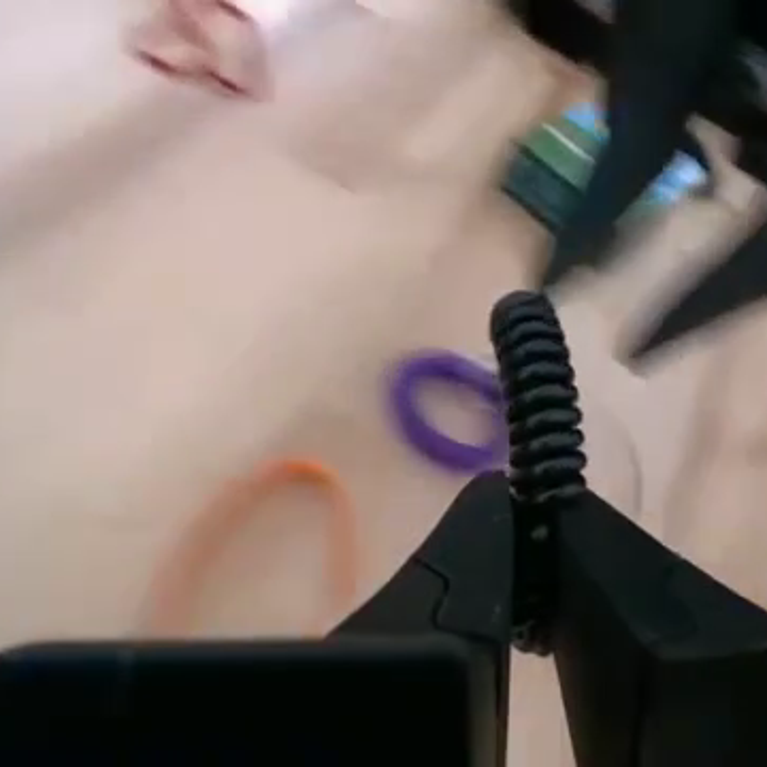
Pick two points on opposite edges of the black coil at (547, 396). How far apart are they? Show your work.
True size ≈ 1.0 cm
Edge pixels: (505, 402), (575, 393)
Apparent size = √((575 − 505)² + (402 − 393)²) = 71 px
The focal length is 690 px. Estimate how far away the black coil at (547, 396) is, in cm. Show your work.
Depth = focal length × true size ÷ apparent size = 690 × 1.0 ÷ 71 = 9.7 cm
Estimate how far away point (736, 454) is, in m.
0.301
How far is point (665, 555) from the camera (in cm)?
7.6
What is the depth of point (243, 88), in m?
0.324
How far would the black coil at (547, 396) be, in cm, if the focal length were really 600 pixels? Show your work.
Depth = focal length × true size ÷ apparent size = 600 × 1.0 ÷ 71 = 8.5 cm
